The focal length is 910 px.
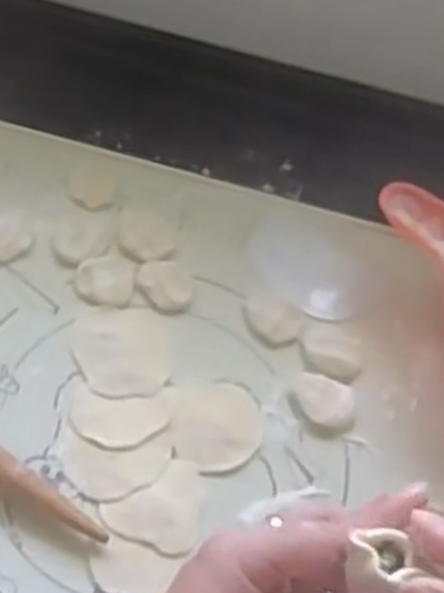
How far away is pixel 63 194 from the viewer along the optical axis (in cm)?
71.0

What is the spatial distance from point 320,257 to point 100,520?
25.5 centimetres

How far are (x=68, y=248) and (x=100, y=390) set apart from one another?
0.390ft

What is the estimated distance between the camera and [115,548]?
1.854 ft

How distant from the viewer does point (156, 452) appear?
603 mm

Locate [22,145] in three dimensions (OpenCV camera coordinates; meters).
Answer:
(-0.166, -0.125, 0.737)

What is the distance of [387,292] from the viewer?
0.688 m

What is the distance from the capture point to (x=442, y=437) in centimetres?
63.7

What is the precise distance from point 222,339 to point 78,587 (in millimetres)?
192

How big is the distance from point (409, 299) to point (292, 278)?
0.288ft

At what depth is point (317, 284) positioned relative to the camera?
26.83 inches

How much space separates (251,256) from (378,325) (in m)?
0.105

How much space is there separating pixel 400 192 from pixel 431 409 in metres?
0.152

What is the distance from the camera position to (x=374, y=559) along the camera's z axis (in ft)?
1.070

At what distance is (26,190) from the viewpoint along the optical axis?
708 millimetres

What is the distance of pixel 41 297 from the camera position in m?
0.659

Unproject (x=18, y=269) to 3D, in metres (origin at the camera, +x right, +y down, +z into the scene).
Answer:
(-0.151, -0.021, 0.669)

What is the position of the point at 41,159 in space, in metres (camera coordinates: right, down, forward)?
(-0.148, -0.112, 0.729)
